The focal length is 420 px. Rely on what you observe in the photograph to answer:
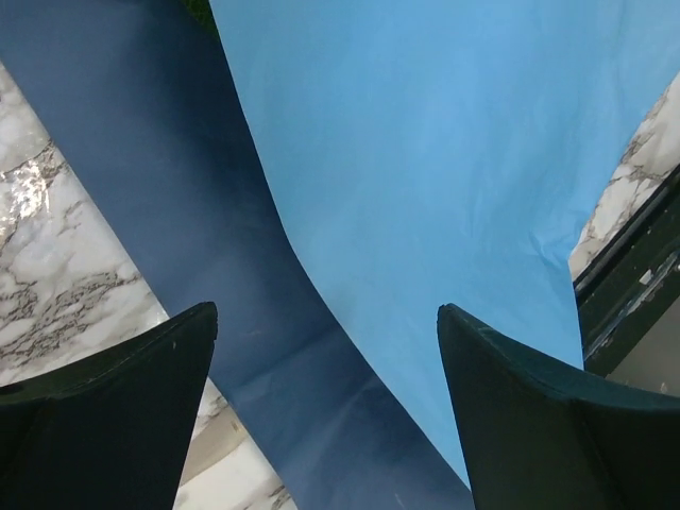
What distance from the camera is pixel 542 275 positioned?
0.304 meters

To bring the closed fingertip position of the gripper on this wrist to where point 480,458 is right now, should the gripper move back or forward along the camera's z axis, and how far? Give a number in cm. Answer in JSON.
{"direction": "back", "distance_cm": 4.4}

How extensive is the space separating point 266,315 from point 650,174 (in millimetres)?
353

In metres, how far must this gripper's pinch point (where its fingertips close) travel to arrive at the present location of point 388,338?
0.075

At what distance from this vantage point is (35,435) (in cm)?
6.3

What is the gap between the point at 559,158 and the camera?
0.988 feet

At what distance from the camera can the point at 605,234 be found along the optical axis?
36.6 centimetres

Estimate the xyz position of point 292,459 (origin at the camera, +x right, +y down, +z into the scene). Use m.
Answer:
(-0.037, 0.149, 0.309)

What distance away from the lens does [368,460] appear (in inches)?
13.56

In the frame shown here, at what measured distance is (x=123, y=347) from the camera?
10.1 centimetres

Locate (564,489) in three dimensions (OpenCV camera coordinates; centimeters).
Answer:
(3.7, 3.8, 6.8)

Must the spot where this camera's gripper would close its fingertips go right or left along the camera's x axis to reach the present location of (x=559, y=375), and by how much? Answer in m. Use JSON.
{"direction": "right", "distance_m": 0.049}

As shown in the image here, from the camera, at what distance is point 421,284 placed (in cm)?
22.9

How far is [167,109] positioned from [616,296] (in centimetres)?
43.0

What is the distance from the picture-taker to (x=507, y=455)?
0.088 meters

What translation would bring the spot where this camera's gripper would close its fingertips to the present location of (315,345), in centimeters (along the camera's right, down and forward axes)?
(-1.2, 3.8, 12.9)

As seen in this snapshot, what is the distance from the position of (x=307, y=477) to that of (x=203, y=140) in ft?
0.855

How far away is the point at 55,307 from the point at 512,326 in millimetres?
263

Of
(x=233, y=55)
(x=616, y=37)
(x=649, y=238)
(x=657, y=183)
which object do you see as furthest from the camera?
(x=649, y=238)

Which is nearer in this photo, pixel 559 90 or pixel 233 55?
pixel 233 55

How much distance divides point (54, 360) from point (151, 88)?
0.483 feet

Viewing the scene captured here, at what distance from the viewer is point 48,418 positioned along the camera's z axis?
6.6cm

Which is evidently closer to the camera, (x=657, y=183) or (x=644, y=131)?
(x=644, y=131)

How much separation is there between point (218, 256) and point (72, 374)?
0.149 m

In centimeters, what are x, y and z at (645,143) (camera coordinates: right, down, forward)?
(25.3, -9.7, 34.4)

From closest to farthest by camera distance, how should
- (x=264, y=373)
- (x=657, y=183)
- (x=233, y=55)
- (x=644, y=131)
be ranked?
(x=233, y=55), (x=264, y=373), (x=644, y=131), (x=657, y=183)
